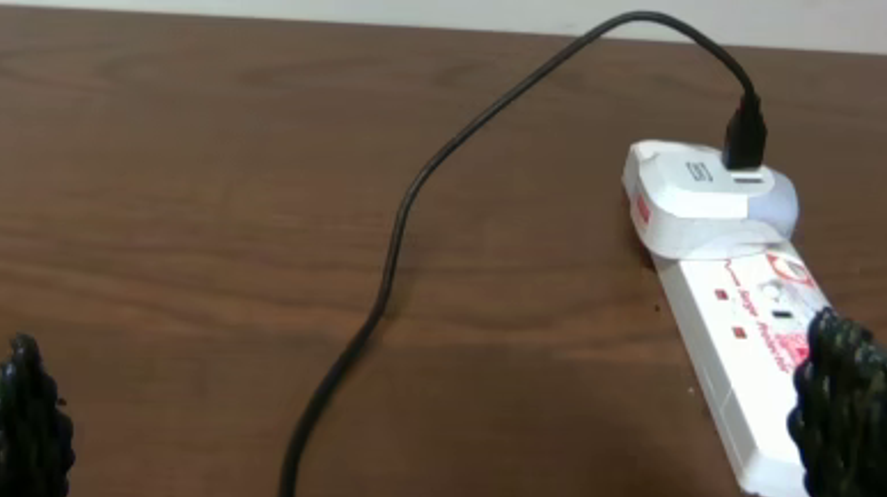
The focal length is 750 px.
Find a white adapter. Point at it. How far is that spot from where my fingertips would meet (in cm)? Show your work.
Where the fingertips would meet: at (411, 416), depth: about 9.5 cm
White adapter: at (711, 214), depth: about 33.1 cm
Ahead = object depth - fingertip depth = 33.1 - 9.5 = 23.6 cm
Right of the fingertips: about 13.4 cm
Down from the fingertips: about -0.3 cm
Total distance = sqrt(ahead^2 + right^2 + down^2) = sqrt(23.6^2 + 13.4^2 + (-0.3)^2) = 27.1 cm
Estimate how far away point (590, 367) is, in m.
0.31
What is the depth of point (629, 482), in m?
0.27
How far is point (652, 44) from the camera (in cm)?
60.8
